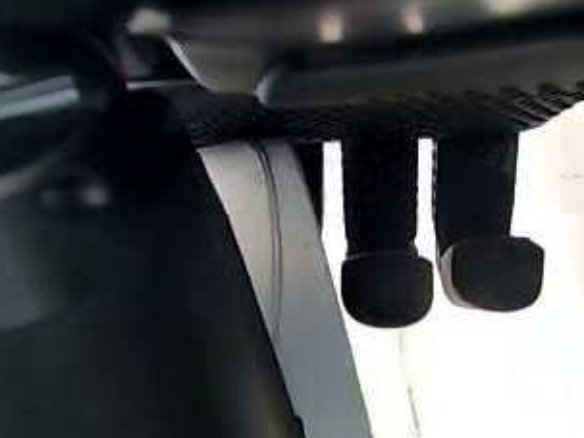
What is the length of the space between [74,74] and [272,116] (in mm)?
36

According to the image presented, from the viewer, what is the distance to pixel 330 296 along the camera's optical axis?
0.089 metres

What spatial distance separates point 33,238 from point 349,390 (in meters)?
0.056

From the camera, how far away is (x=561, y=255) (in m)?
0.267

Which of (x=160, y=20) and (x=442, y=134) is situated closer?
(x=160, y=20)

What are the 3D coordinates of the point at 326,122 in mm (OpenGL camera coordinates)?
(5, 14, -90)

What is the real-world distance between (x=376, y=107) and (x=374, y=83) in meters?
0.026

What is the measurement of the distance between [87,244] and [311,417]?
0.050 meters

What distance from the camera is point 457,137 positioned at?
0.383 ft

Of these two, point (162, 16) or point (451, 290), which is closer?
point (162, 16)

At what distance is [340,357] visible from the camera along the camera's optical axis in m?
0.088

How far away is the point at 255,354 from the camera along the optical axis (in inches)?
2.59

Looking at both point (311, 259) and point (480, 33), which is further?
point (311, 259)

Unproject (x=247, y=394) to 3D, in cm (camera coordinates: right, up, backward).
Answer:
(-0.5, -1.9, -6.0)

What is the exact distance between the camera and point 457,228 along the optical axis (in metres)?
0.130

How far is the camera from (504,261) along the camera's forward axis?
12.5cm

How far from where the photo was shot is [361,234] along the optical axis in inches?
5.52

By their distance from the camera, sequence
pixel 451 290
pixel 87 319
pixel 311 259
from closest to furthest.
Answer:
pixel 87 319 → pixel 311 259 → pixel 451 290

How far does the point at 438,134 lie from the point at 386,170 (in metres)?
0.023

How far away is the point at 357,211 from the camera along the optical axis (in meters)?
0.140

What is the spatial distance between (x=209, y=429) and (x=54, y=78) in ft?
0.112

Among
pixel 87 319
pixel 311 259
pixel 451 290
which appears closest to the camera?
pixel 87 319

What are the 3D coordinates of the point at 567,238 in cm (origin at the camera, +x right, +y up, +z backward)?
(12.6, -0.8, -26.2)
